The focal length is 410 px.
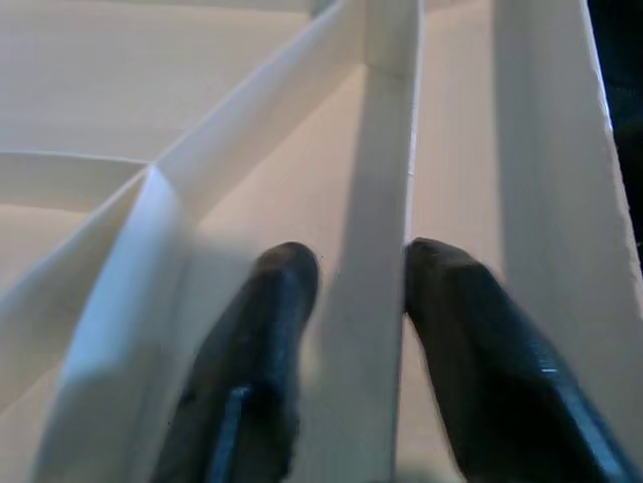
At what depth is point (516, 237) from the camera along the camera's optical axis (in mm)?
131

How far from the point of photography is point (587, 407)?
0.060m

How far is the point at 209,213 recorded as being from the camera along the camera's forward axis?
5.55 inches

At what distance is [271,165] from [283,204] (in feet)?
0.060

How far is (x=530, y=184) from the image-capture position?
14.7cm

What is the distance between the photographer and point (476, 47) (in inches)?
6.36

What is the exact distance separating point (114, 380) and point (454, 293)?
83mm

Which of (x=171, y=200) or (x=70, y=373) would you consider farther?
(x=171, y=200)

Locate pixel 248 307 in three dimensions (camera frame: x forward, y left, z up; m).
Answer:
(0.069, 0.013, -0.011)

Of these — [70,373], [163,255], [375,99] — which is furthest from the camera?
[375,99]

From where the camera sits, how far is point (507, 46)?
16.0cm

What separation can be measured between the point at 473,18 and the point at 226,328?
0.551ft

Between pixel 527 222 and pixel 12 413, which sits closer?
pixel 12 413

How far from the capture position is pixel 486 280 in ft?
0.235

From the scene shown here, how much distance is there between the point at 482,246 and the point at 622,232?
0.130 feet

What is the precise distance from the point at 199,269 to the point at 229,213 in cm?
2.2

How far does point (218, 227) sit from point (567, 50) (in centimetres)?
13.1

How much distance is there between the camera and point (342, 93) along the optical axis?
169 mm

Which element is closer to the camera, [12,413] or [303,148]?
[12,413]

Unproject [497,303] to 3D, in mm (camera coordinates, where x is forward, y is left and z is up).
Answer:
(66, -27, -10)

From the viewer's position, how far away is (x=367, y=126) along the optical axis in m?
0.161

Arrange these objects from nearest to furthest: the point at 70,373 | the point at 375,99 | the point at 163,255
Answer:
the point at 70,373 → the point at 163,255 → the point at 375,99

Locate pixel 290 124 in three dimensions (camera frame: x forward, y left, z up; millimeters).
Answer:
(156, 14, 44)
